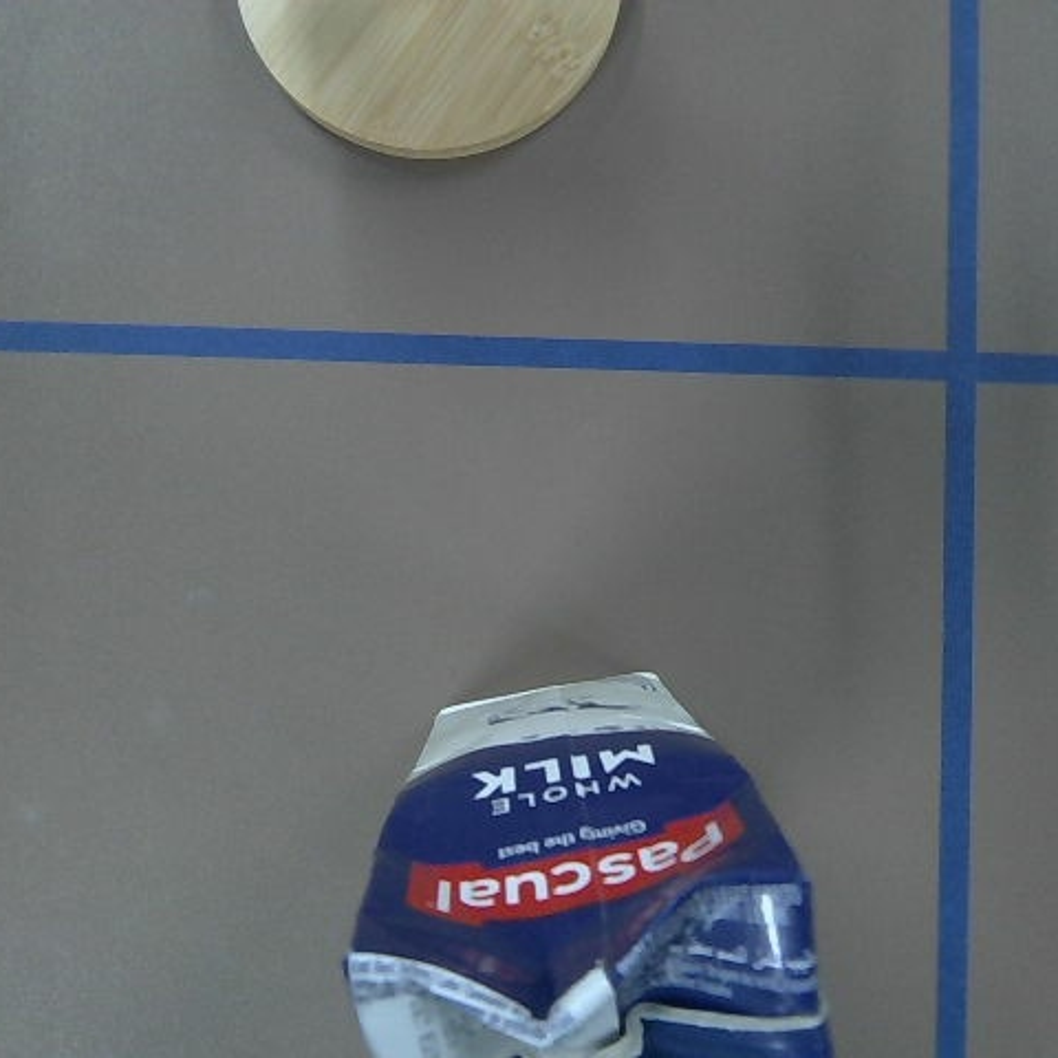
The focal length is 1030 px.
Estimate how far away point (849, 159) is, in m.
0.345
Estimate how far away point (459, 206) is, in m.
0.341
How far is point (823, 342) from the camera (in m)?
0.343
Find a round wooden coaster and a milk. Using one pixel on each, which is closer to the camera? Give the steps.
Round wooden coaster: at (433, 67), depth ≈ 33.0 cm
Milk: at (591, 882), depth ≈ 17.3 cm
Depths: 17.3 < 33.0
Answer: milk
